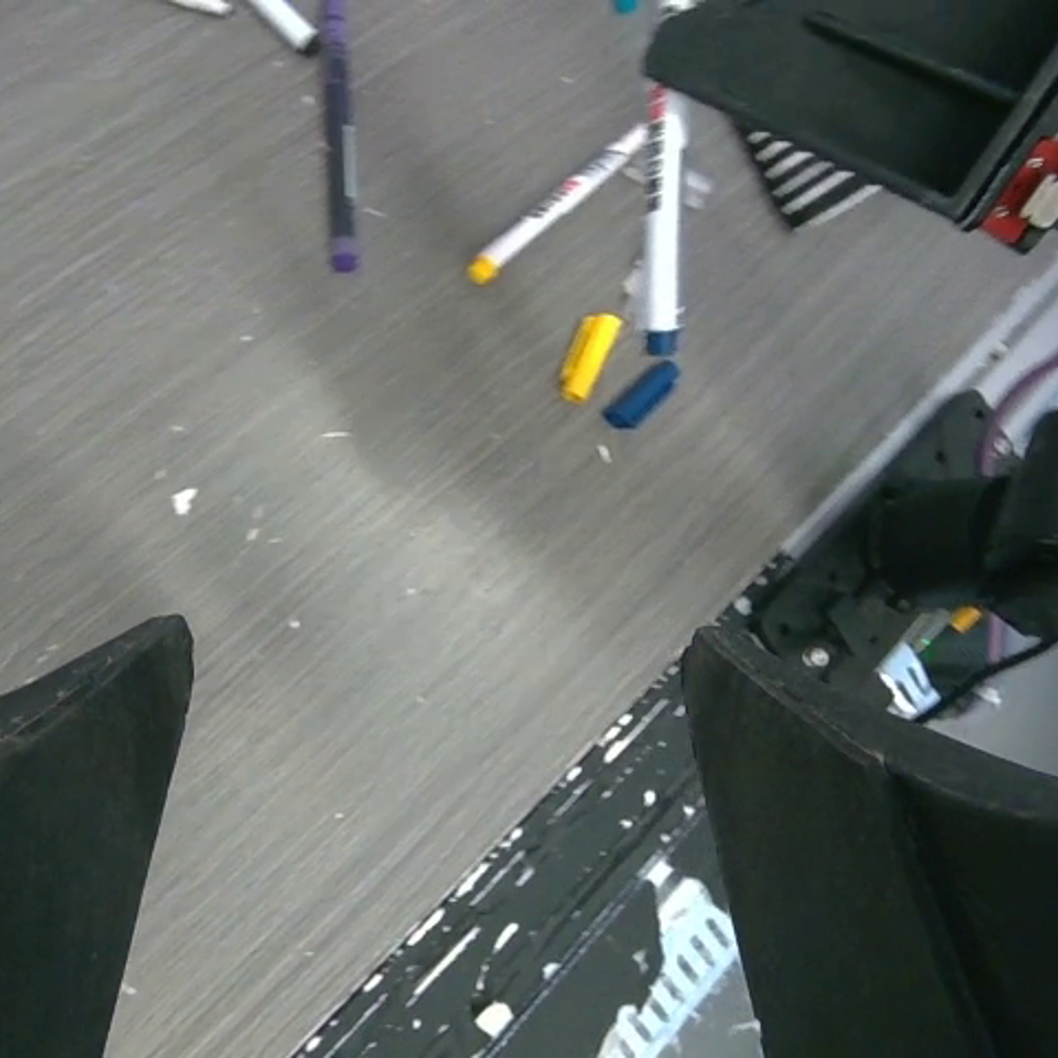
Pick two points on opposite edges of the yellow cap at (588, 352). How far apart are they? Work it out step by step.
Real size ≈ 4.3 cm
Endpoints: (566, 399), (607, 314)
Size in pixels = sqrt((607 - 566)^2 + (399 - 314)^2) = 94 px
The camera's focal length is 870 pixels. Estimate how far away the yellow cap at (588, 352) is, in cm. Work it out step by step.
Distance from the camera = focal length * real size / size in pixels = 870 * 4.3 / 94 = 39.8 cm
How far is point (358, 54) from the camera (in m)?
0.357
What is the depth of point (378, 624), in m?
0.349
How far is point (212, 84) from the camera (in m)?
0.334
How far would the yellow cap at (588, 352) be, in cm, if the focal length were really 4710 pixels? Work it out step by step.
Distance from the camera = focal length * real size / size in pixels = 4710 * 4.3 / 94 = 215.5 cm
